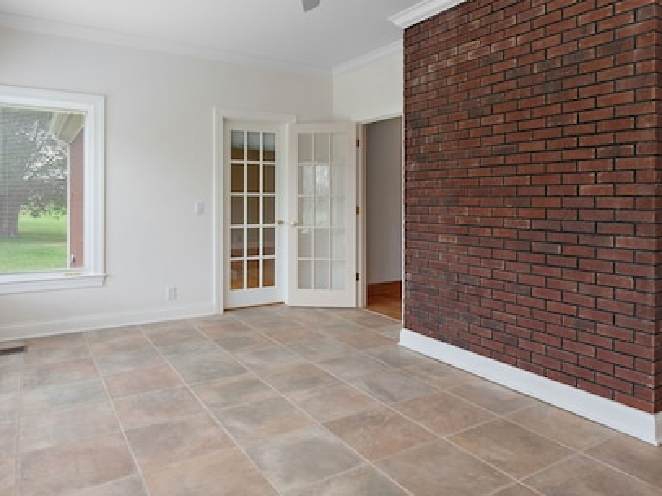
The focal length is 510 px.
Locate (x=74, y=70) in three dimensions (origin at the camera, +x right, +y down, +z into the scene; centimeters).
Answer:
(-216, -149, 424)

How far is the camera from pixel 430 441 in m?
2.45

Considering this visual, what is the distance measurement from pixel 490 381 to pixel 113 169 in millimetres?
3492

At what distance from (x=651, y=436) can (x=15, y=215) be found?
4620 mm

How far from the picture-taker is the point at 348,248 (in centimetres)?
530

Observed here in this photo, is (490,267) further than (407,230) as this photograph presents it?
No

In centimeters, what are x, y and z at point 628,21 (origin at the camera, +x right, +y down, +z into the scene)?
(146, -111, 243)

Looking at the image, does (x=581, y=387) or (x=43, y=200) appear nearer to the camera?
(x=581, y=387)

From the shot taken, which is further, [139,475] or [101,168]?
[101,168]

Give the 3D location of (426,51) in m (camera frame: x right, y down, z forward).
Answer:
(0.70, -1.45, 3.67)

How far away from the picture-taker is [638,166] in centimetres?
243

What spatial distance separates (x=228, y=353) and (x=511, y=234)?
7.13 feet

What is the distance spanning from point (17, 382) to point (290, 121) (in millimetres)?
3405

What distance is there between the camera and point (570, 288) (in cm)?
278

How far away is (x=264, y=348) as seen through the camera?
3.93 metres

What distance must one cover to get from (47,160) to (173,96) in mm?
1203

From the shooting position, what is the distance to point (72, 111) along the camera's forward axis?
14.2 ft

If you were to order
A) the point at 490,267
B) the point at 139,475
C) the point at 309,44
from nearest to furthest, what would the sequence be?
the point at 139,475 → the point at 490,267 → the point at 309,44

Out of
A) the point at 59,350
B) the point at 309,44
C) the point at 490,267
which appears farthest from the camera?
the point at 309,44

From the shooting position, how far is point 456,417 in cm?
272

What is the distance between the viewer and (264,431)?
256cm

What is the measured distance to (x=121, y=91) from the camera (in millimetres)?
4443

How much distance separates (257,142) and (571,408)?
3.87 m
